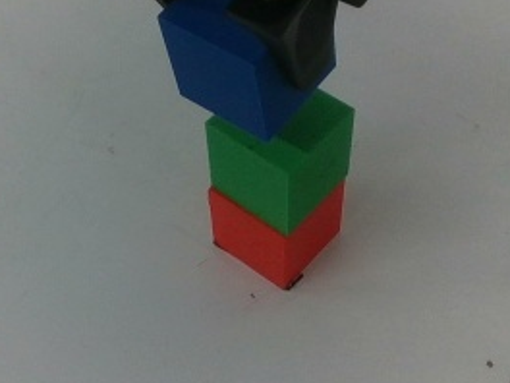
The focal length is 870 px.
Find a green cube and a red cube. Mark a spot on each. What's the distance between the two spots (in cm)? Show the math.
Green cube: pixel (283, 163), depth ≈ 38.5 cm
Red cube: pixel (273, 238), depth ≈ 43.2 cm
Offset across the image ≈ 3.6 cm
Depth offset = 43.2 - 38.5 = 4.7 cm
Straight-line distance = √(offset across the image² + depth offset²) = √(3.6² + 4.7²) = 5.9 cm
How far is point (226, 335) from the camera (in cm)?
45.5
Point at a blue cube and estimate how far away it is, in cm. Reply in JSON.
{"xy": [234, 58], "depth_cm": 32.9}
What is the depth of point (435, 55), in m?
0.556
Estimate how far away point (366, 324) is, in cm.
45.1
